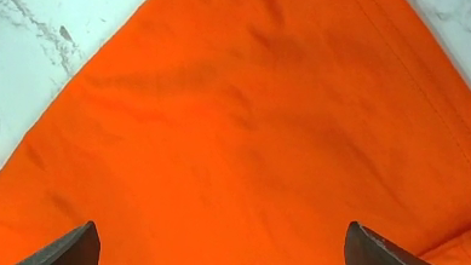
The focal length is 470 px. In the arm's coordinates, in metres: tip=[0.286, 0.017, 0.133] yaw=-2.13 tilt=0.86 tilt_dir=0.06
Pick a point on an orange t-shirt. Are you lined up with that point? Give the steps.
Orange t-shirt: at (241, 122)
Where the gripper would land if lowered straight down: (351, 173)
Offset right in the image ≈ -0.066 m
Offset up in the image ≈ 0.023 m
Image right, in the arm's axes = (cos(yaw), sin(yaw)) = (cos(-2.13), sin(-2.13)) = (-0.531, -0.848)
Image up, in the arm's axes = (-sin(yaw), cos(yaw)) = (0.848, -0.531)
Move = offset right × image right + offset up × image up = -0.066 × (-0.531, -0.848) + 0.023 × (0.848, -0.531) = (0.055, 0.044) m
Target = tip + move = (0.286, 0.017) + (0.055, 0.044) = (0.341, 0.061) m
Length of the move = √(0.055² + 0.044²) = 0.070 m
Lined up (within 0.02 m)? 0.070 ≥ 0.02, so no
